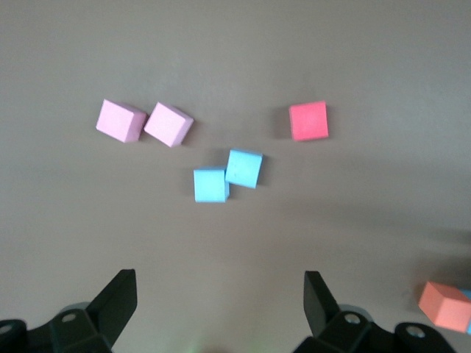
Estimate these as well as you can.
<question>For a vector drawn from the pink block @ (169,124) to the red block @ (307,117) in image coordinates, does its horizontal component point left or right?</question>
<answer>right</answer>
<question>To tow the red block @ (307,117) toward the nearer side edge of the picture, do you pull it left?</question>
<answer>no</answer>
<question>If we keep only the pixel columns to the left of the orange block @ (444,303)'s center, is the pink block @ (169,124)'s center kept?</question>
<answer>yes</answer>
